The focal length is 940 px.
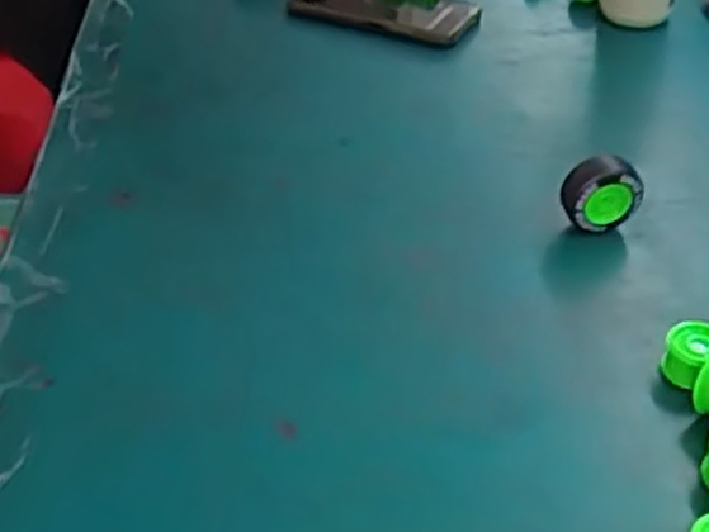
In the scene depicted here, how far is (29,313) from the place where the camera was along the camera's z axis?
566 mm

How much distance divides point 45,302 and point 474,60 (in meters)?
0.43

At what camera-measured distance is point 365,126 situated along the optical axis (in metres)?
0.72

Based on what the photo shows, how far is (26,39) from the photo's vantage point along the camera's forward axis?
110.1 cm

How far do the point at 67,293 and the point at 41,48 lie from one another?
61.0cm

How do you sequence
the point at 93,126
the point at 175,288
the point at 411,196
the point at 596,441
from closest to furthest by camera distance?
the point at 596,441 < the point at 175,288 < the point at 411,196 < the point at 93,126

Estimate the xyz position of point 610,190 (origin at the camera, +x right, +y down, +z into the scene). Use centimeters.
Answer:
(16.1, -4.7, 58.6)

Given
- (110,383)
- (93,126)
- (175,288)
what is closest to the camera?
(110,383)

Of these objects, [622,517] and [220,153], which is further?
[220,153]

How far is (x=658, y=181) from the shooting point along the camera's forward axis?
2.147 ft

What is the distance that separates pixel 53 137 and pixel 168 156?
0.293ft

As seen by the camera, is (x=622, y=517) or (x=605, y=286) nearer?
(x=622, y=517)

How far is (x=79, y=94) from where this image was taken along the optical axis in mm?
761

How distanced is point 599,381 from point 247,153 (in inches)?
12.85

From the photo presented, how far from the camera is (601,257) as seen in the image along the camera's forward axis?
1.950ft

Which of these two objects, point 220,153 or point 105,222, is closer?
point 105,222

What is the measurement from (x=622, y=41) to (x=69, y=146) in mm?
482

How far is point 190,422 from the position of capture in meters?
0.50

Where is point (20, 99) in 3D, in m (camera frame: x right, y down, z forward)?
(-0.486, -0.243, 1.402)

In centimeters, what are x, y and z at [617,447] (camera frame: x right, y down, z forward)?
(13.4, 9.3, 47.2)

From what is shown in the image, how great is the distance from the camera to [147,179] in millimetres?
668

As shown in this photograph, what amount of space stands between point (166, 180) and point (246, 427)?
9.31 inches

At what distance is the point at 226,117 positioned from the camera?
76.8 cm
